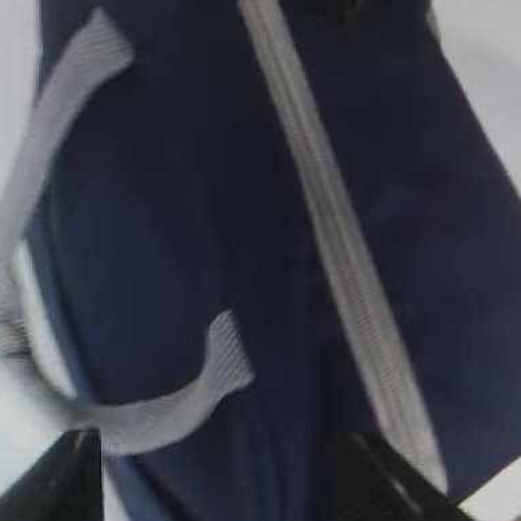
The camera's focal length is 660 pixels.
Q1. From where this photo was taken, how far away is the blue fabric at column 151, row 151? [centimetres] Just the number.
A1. 21.0

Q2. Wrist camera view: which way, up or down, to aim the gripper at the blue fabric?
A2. up

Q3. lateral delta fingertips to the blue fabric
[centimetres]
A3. left: 2.1

